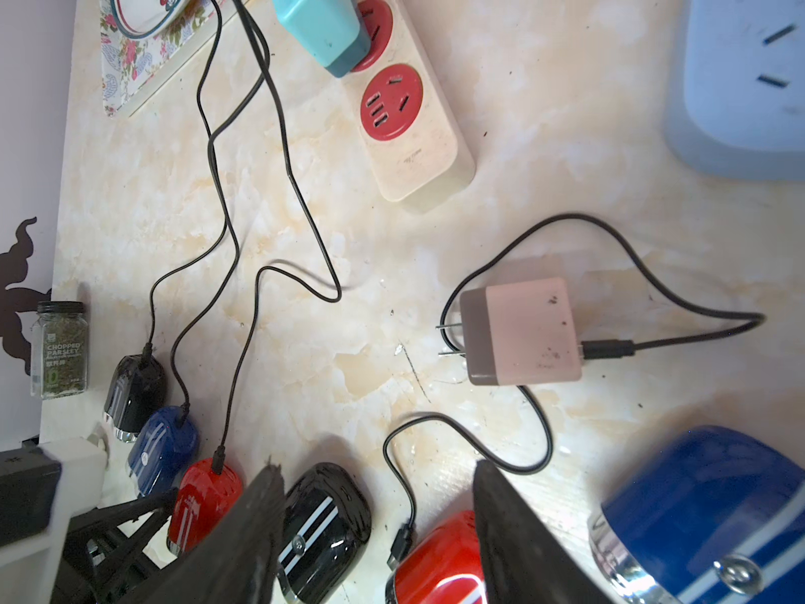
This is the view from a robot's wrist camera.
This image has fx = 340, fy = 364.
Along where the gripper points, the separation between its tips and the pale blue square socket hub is 0.131m.
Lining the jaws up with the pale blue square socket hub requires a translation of 0.026m to the left and 0.121m up.
